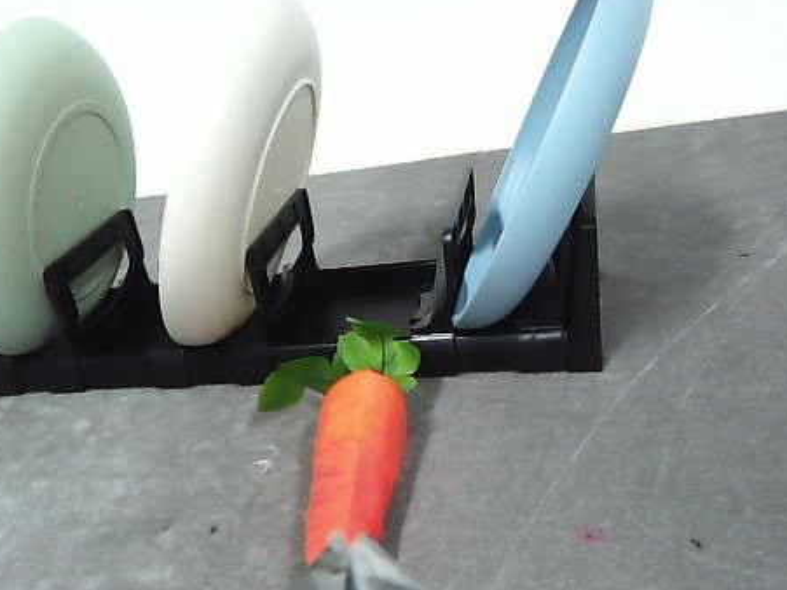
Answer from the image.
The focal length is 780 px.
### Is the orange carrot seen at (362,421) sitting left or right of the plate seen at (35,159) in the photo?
right

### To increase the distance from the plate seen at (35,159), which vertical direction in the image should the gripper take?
down

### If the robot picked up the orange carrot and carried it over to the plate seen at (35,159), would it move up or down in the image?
up

